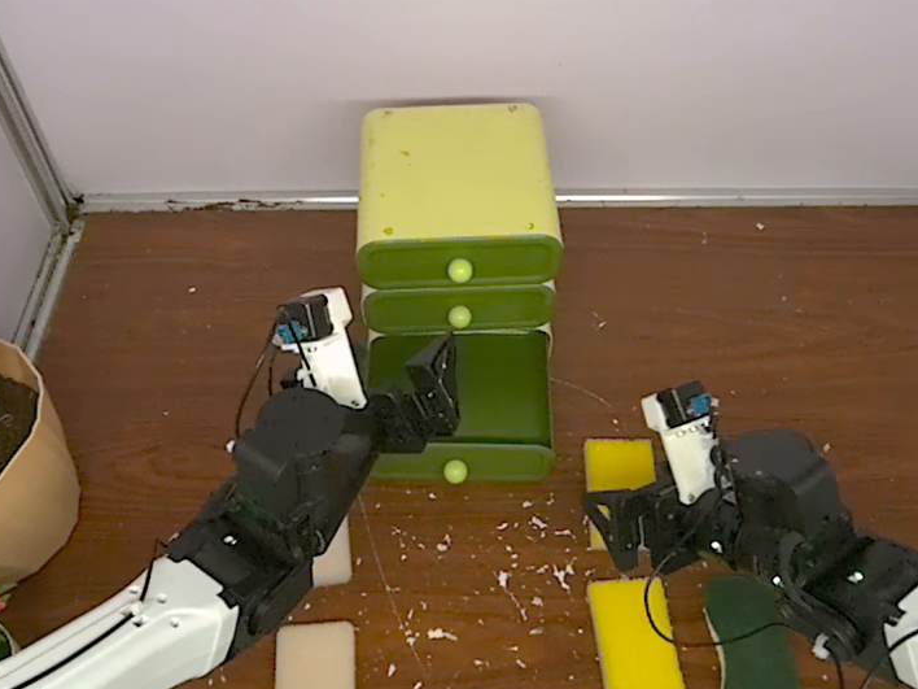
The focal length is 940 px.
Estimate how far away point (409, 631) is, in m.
0.883
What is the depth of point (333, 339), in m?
0.700
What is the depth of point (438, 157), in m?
0.967
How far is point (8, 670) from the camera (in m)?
0.488
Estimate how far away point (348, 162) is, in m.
0.978
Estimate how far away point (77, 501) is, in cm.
96.9
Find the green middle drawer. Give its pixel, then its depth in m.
(397, 308), 0.970 m
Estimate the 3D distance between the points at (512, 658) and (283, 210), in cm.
66.5
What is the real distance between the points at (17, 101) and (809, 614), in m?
1.009
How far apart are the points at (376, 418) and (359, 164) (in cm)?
35.2
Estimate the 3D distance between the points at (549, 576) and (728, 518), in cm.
25.0
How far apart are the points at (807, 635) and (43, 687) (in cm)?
47.0
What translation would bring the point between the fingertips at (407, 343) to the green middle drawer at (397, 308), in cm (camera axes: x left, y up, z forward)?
1.9, 2.6, 16.6
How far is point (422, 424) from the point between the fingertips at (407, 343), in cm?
9.8
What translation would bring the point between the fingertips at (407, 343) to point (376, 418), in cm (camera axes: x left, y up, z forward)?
1.9, -5.2, -8.7
